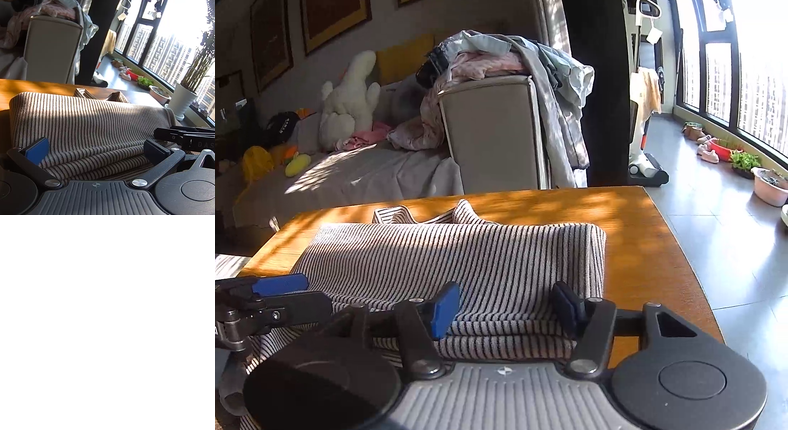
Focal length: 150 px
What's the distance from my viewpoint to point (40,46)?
about 55.2 cm

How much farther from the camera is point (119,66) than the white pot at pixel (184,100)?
about 132.3 cm

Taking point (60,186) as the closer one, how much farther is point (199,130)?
about 15.9 cm

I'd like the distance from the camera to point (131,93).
about 41.7 cm

